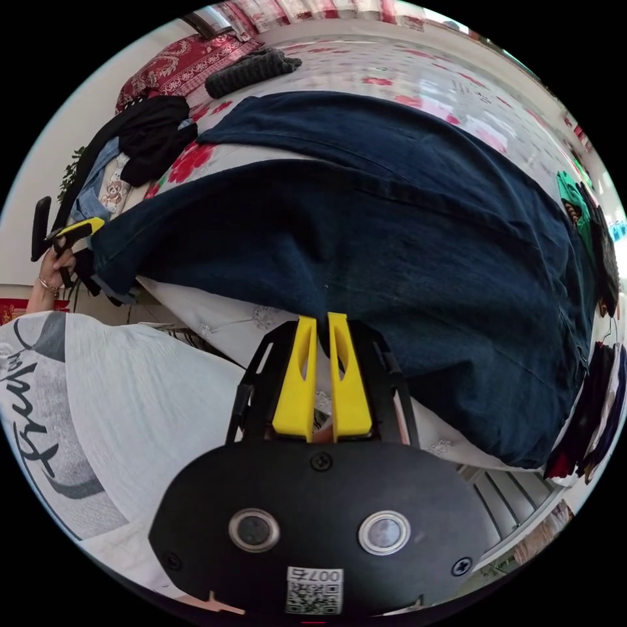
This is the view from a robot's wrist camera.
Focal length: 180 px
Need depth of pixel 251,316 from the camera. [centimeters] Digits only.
25.3

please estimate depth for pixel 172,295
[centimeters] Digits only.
29.4

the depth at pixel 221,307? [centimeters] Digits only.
26.4

